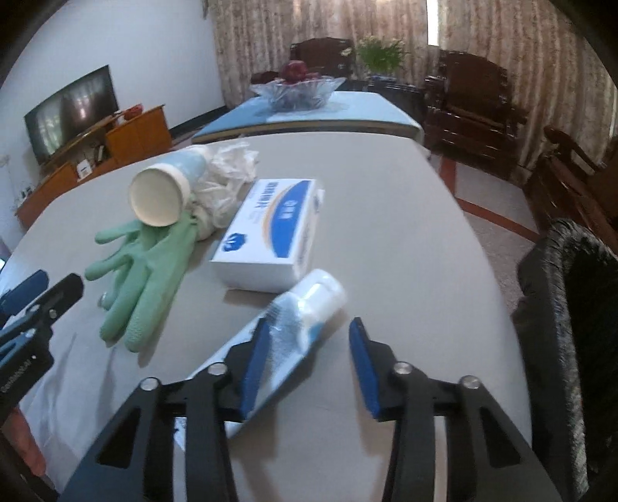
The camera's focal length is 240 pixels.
Question: Who is nearer to the camera, point 203,309 or point 333,75?
Answer: Point 203,309.

Question: Any idea how far point 141,321 is from point 378,229? Roughly is fine.
Answer: 20 centimetres.

Question: Looking at this photo, what's the depth of the gloves located at 143,270? Roughly is fine. If it isn't there, say "can't see it".
Answer: 15 centimetres.

